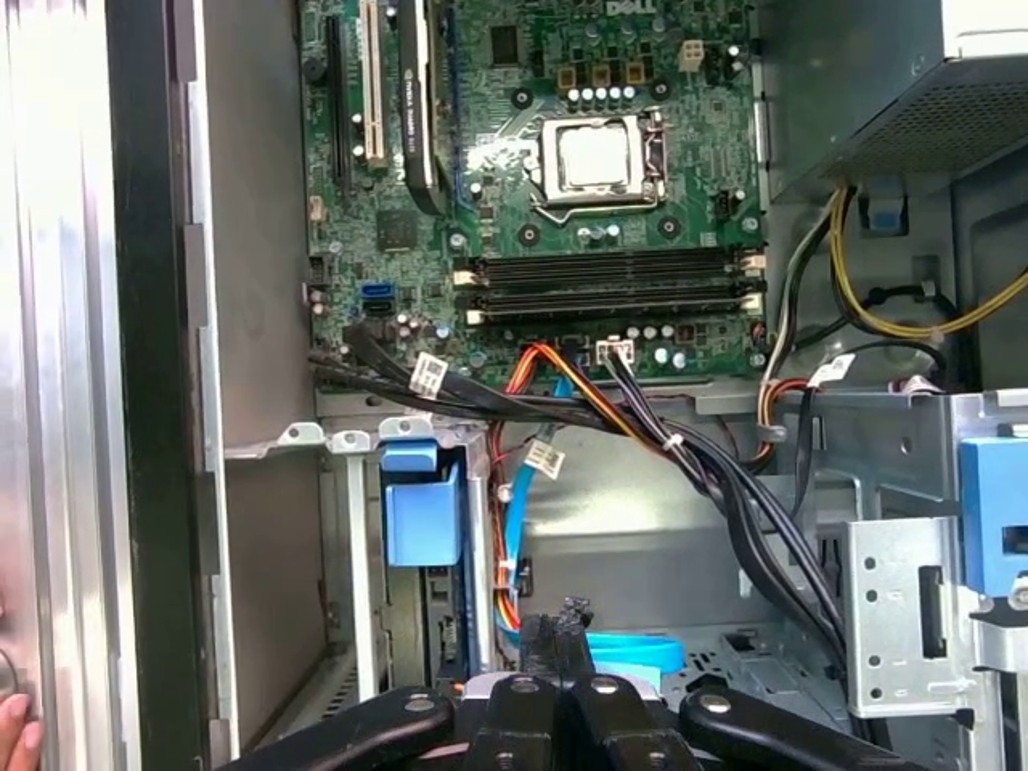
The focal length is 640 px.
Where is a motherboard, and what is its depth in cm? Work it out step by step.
Position in the image: (534, 167)
Edge pixels: (308, 194), (756, 186)
Size in pixels = √((756 − 308)² + (194 − 186)²) = 448 px
Actual size ≈ 24.3 cm
Distance from the camera = focal length × actual size ÷ size in pixels = 640 × 24.3 ÷ 448 = 34.7 cm
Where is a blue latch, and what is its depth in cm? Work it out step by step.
Position in the image: (993, 465)
Edge pixels: (993, 437), (993, 596)
Size in pixels = 596 − 437 = 159 px
Actual size ≈ 4.7 cm
Distance from the camera = focal length × actual size ÷ size in pixels = 640 × 4.7 ÷ 159 = 18.9 cm
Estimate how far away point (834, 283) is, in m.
0.318
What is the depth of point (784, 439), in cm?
30.7
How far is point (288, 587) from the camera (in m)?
0.298
